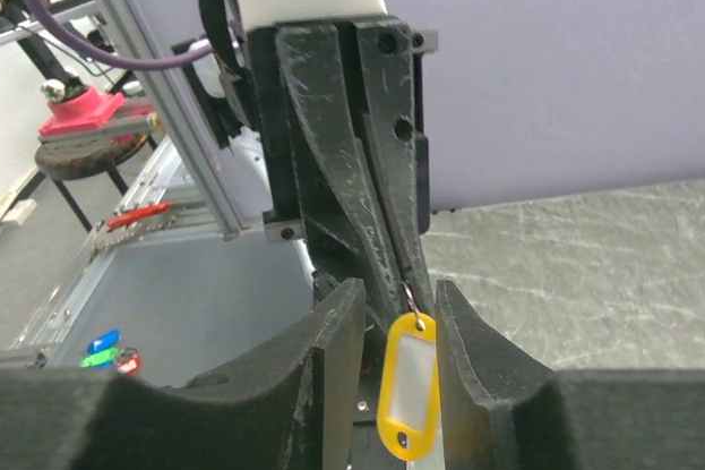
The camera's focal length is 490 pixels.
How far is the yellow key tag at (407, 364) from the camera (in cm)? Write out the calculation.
Actual size ~ 4.8 cm
Endpoints: (407, 313), (407, 460)
Apparent size = 460 - 313 = 147 px
Depth = focal length * actual size / apparent size = 490 * 4.8 / 147 = 16.0 cm
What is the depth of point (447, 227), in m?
0.77
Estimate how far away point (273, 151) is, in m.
0.20
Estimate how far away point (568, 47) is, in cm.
66.1
